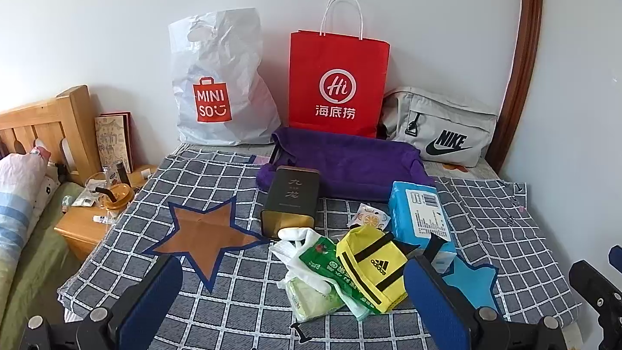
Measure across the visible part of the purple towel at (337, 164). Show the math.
True size ≈ 34.4 cm
Edge pixels: (272, 158), (427, 174)
Apparent size = √((427 − 272)² + (174 − 158)²) = 156 px
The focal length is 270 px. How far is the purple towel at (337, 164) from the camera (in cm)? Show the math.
Depth = focal length × true size ÷ apparent size = 270 × 34.4 ÷ 156 = 59.5 cm
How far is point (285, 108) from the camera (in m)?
0.727
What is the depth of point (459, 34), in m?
0.570
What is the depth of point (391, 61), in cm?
64.5
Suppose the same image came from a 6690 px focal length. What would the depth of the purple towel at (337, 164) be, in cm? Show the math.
Depth = focal length × true size ÷ apparent size = 6690 × 34.4 ÷ 156 = 1475.2 cm
